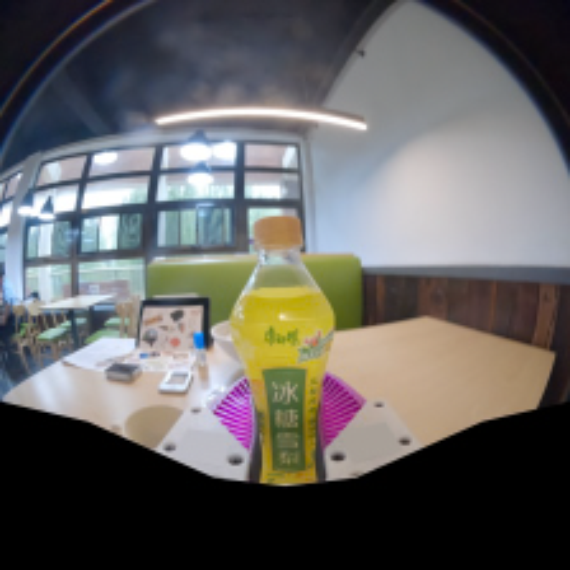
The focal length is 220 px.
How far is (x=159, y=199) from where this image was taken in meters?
2.68

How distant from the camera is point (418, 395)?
0.29m

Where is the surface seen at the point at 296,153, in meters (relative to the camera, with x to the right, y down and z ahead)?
(0.159, -2.062, 3.104)

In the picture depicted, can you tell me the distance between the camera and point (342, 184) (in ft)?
6.85

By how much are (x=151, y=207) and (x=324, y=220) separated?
2.44m

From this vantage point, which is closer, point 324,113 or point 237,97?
point 324,113

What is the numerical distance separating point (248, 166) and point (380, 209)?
2291 millimetres

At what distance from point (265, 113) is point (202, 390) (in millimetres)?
1376

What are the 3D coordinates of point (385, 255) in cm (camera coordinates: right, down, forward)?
(74.0, -20.9, 154.0)

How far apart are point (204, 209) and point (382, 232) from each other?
2445mm

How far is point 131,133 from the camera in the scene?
6.756ft

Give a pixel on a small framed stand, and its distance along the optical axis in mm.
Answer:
(171,324), 628 mm

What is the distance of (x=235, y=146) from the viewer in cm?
289.5

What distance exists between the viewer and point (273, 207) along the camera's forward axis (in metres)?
3.15

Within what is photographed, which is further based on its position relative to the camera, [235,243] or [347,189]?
[235,243]

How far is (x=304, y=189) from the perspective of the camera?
3.10 m

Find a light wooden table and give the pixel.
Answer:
[433, 357]

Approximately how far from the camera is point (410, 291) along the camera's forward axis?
0.91m

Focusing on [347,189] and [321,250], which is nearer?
[347,189]
